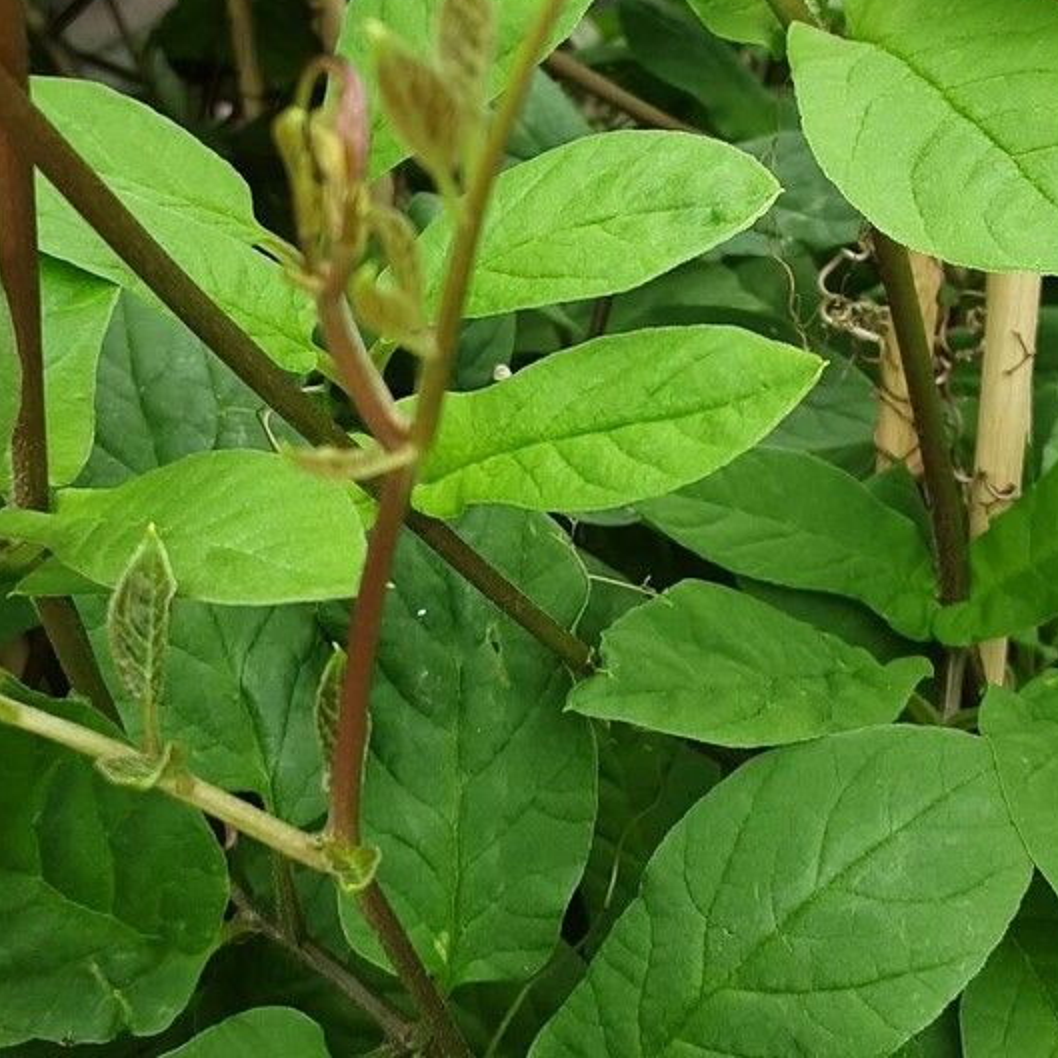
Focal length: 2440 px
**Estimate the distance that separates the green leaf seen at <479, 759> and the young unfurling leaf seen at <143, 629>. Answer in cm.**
13.6

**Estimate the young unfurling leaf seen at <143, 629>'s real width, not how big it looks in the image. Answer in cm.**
0.9

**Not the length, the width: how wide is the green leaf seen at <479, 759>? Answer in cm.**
4.4

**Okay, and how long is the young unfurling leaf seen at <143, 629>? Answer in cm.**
3.5

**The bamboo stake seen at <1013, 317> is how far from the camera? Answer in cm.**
56.7

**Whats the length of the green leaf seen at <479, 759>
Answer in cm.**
9.5

